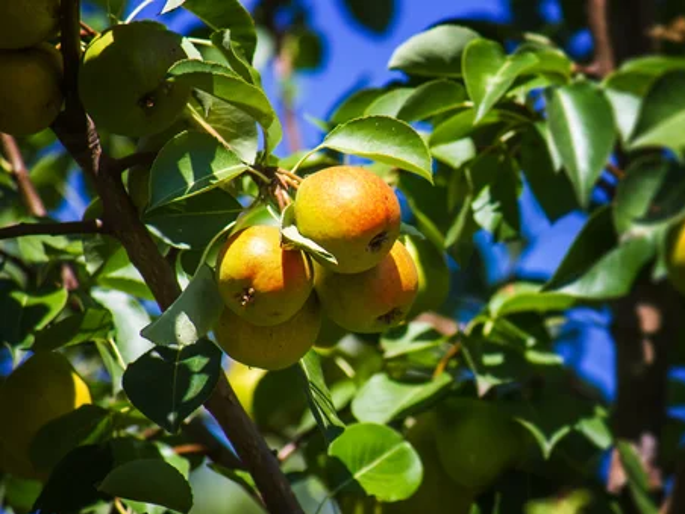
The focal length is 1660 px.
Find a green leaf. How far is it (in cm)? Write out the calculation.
Position in the image: (581, 134)
Edges: (576, 82), (585, 205)
Span in the image = √((585 − 576)² + (205 − 82)²) = 123 px
True span ≈ 7.3 cm
Distance from the camera = focal length × true span ÷ span in the image = 1660 × 7.3 ÷ 123 = 98.5 cm
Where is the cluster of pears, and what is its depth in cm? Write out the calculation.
Position in the image: (319, 285)
Edges: (215, 334), (397, 225)
Span in the image = √((397 − 215)² + (334 − 225)²) = 212 px
True span ≈ 9.8 cm
Distance from the camera = focal length × true span ÷ span in the image = 1660 × 9.8 ÷ 212 = 76.7 cm
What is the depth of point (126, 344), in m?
0.90
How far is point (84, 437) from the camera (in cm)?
89.4
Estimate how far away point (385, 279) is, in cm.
79.0
